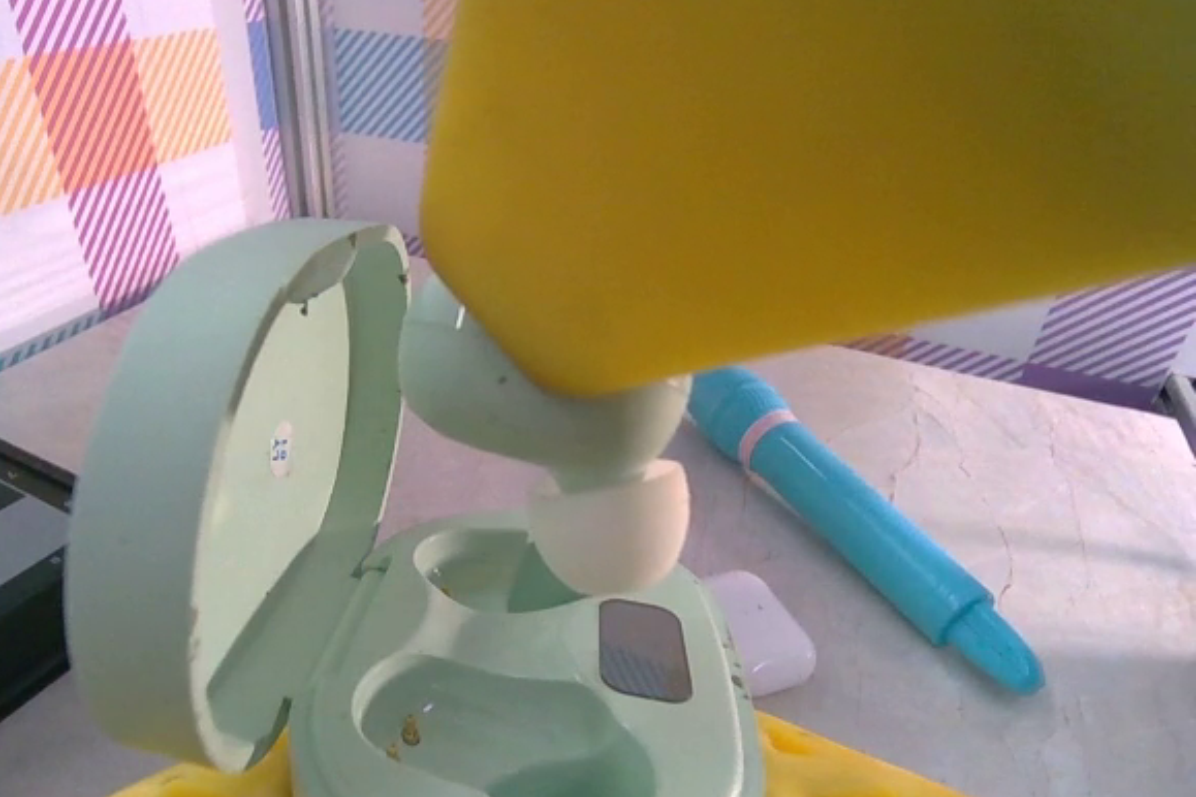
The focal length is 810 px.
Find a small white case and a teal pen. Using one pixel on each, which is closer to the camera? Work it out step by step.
Small white case: pixel (761, 634), depth ~ 32.8 cm
Teal pen: pixel (845, 525), depth ~ 38.6 cm
Comparison: 32.8 < 38.6
Closer to the camera: small white case
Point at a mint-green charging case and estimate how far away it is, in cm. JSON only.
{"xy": [536, 750], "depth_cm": 6.9}
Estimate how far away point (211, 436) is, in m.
0.04
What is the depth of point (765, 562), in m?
0.39
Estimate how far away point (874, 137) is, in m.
0.03
